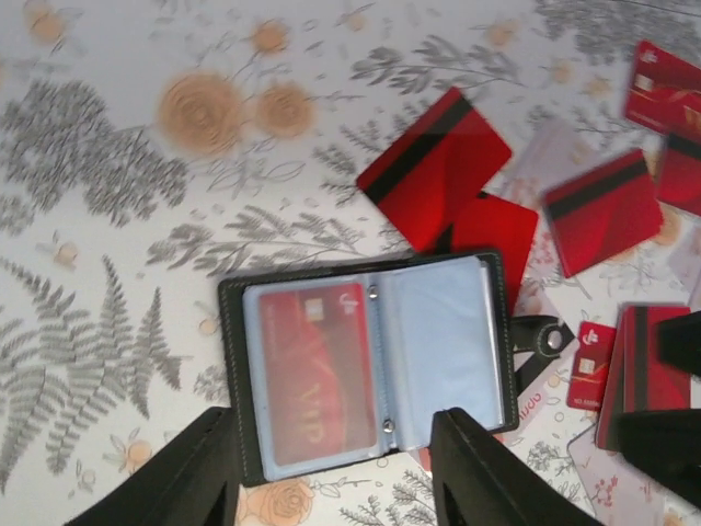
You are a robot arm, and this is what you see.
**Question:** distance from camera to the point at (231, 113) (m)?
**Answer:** 0.235

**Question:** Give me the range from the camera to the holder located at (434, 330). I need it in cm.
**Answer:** 25.6

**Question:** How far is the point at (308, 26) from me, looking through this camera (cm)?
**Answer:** 24.7

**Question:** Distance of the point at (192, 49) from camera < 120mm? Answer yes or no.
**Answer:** No

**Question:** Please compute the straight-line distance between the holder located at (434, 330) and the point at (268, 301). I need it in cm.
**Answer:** 9.0

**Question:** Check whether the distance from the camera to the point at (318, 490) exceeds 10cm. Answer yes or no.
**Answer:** Yes

